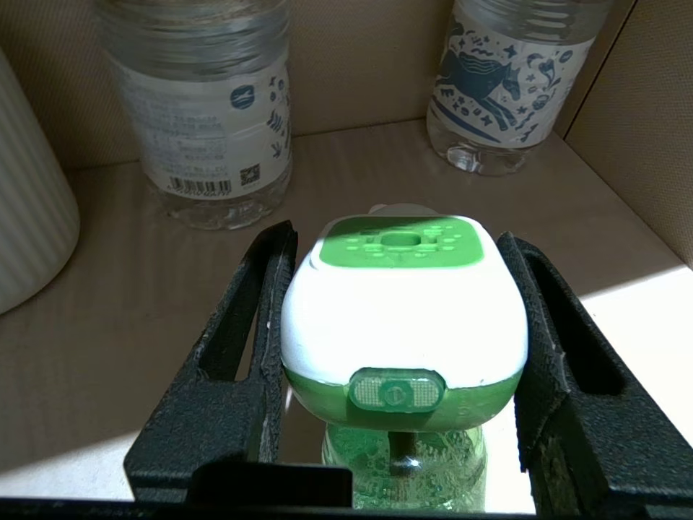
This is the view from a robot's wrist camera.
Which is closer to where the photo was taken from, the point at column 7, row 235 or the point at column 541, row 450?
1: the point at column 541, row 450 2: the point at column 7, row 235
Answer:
1
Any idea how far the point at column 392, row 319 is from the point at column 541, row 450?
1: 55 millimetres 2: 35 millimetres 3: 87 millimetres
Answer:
2
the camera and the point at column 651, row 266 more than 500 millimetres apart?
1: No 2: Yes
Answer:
1
